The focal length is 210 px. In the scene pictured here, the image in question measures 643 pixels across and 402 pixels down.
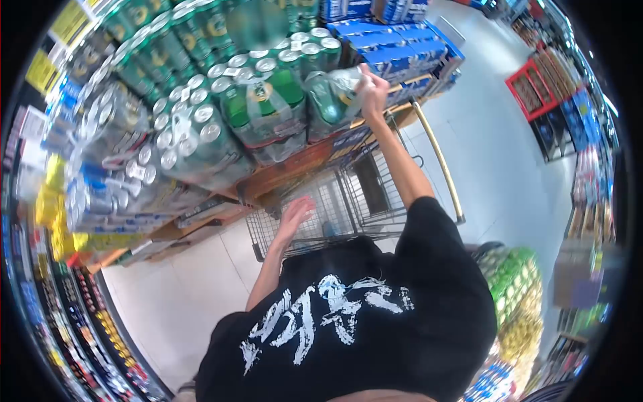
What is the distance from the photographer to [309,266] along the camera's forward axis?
1.846 ft

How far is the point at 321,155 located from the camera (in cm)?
97.0

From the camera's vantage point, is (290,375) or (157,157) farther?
(157,157)

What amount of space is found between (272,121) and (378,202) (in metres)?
0.631

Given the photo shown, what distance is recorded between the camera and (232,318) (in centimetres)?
33.3

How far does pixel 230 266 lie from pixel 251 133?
118.2 centimetres

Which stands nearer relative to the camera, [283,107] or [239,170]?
[283,107]

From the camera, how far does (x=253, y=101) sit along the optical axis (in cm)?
41.7

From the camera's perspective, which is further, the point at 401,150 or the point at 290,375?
the point at 401,150

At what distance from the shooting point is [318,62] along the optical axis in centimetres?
50.3

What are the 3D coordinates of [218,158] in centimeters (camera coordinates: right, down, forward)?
(-25.2, -10.9, 49.1)

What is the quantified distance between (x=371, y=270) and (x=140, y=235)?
0.916 meters

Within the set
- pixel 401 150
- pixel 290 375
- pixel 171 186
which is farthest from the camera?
pixel 171 186

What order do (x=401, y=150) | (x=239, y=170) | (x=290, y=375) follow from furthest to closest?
(x=239, y=170) → (x=401, y=150) → (x=290, y=375)

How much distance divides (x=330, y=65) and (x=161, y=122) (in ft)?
1.708

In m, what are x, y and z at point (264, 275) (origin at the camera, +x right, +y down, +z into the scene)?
(-0.124, 0.185, 0.470)

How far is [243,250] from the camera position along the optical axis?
55.52 inches

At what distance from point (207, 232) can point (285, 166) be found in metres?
0.862

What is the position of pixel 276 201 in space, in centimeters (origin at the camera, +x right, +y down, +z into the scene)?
(-22.5, 1.1, 121.2)

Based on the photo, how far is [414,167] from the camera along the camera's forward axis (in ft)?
1.286

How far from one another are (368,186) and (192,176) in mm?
730

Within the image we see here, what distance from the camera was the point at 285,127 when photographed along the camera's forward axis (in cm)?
52.0

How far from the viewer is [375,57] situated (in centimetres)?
46.2
